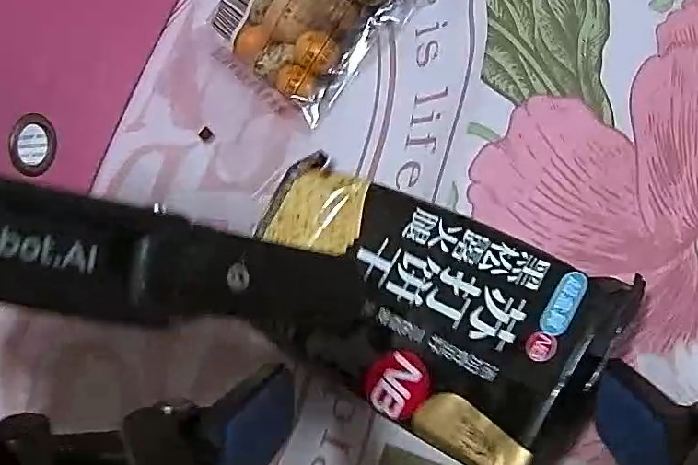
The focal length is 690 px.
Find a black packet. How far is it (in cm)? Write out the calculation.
Location: (481, 340)
Edges: (383, 414), (471, 219)
Span in the image = sqrt((471 - 383)^2 + (414 - 219)^2) = 214 px
Real span: about 5.1 cm
Distance from the camera = focal length * real span / span in the image = 690 * 5.1 / 214 = 16.4 cm
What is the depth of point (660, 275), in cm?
16.1
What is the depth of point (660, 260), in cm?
16.3
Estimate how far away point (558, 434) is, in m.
0.144
